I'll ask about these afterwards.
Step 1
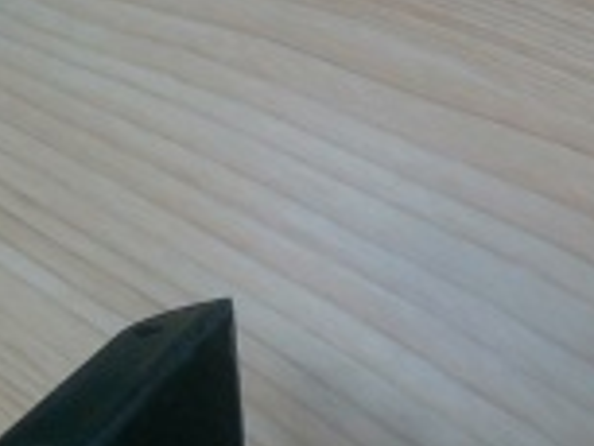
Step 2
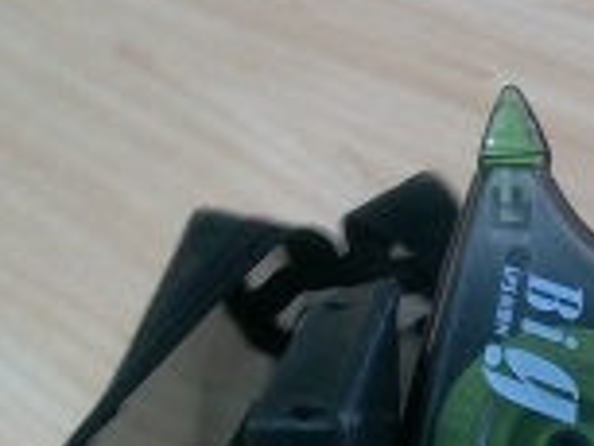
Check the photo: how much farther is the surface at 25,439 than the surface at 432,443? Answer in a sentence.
The depth of the surface at 25,439 exceeds that of the surface at 432,443 by 18 cm.
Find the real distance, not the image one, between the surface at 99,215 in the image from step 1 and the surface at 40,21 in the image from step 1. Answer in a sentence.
The surface at 99,215 in the image from step 1 and the surface at 40,21 in the image from step 1 sit about 6 cm from each other.
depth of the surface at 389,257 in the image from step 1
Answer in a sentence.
The photo places the surface at 389,257 in the image from step 1 at a depth of 14 cm.
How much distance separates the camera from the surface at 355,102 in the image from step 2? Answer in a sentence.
Seen from the camera, the surface at 355,102 in the image from step 2 lies at a depth of 32 cm.
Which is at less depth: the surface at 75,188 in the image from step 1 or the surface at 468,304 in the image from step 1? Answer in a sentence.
Between the surface at 75,188 in the image from step 1 and the surface at 468,304 in the image from step 1, the one closer to the camera is the surface at 468,304 in the image from step 1.
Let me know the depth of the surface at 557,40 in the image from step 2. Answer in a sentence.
From the lens, the surface at 557,40 in the image from step 2 is about 32 cm away.
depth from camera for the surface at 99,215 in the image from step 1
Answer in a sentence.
From the lens, the surface at 99,215 in the image from step 1 is about 16 cm away.
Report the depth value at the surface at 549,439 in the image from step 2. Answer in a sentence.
Along the camera's viewing axis, the surface at 549,439 in the image from step 2 is 8 cm out.
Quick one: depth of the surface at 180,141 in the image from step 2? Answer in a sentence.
From the lens, the surface at 180,141 in the image from step 2 is about 33 cm away.
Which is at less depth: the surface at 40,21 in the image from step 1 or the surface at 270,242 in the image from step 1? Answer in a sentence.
Comparing the surface at 40,21 in the image from step 1 with the surface at 270,242 in the image from step 1, the nearer to the camera is the surface at 270,242 in the image from step 1.
